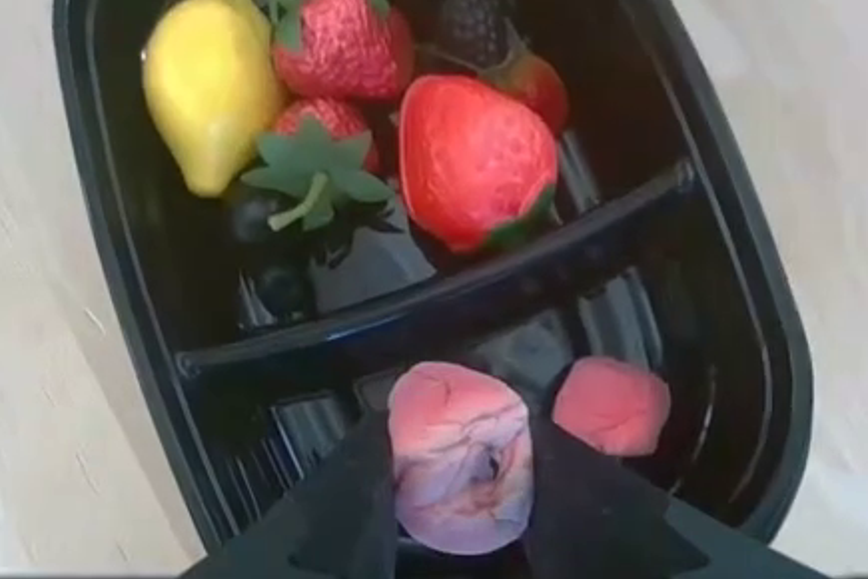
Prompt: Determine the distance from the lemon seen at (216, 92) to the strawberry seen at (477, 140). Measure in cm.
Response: 7.7

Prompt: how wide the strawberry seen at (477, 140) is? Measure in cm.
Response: 4.2

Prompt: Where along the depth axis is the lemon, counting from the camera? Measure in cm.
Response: 18.5

